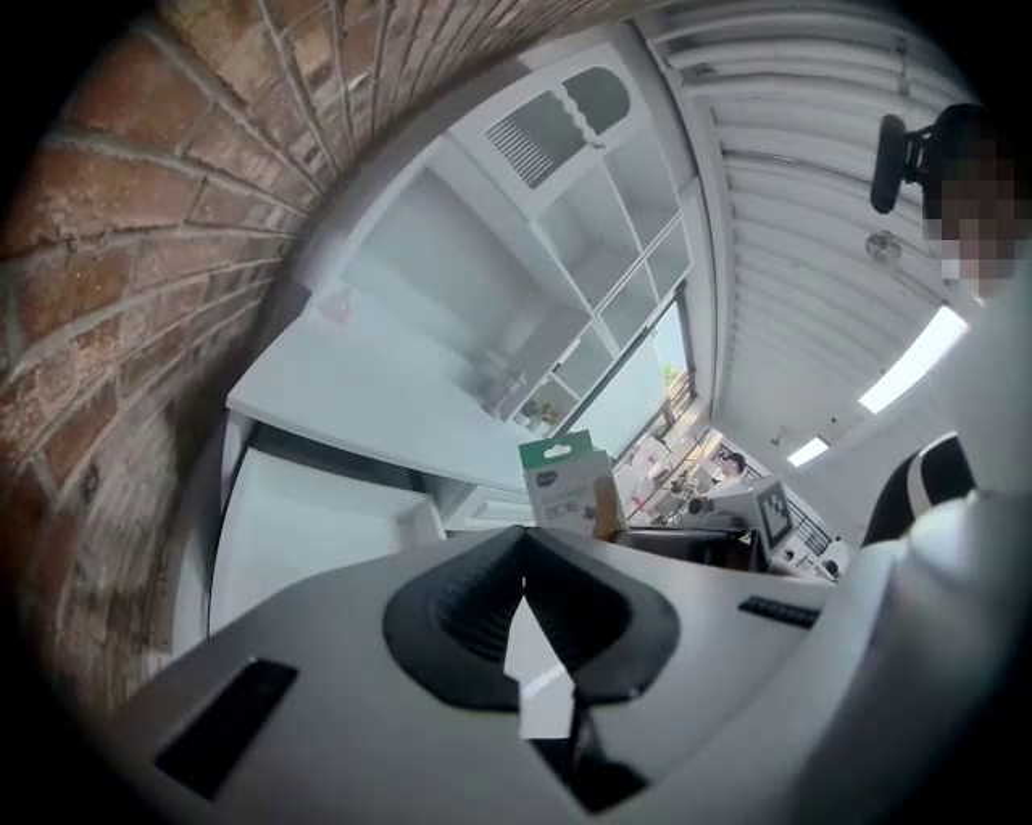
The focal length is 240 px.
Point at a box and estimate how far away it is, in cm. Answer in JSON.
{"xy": [568, 480], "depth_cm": 18.6}
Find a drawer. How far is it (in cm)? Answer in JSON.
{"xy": [321, 518], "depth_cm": 33.7}
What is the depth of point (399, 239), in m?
0.63
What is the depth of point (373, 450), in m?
0.30
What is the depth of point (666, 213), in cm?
74.8
